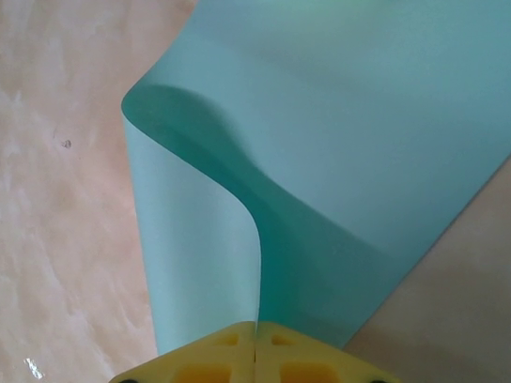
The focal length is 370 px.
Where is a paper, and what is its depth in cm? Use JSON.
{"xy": [377, 113], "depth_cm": 8.8}
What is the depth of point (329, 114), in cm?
9.4
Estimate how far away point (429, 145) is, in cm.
8.3
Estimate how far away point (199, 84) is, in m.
0.114
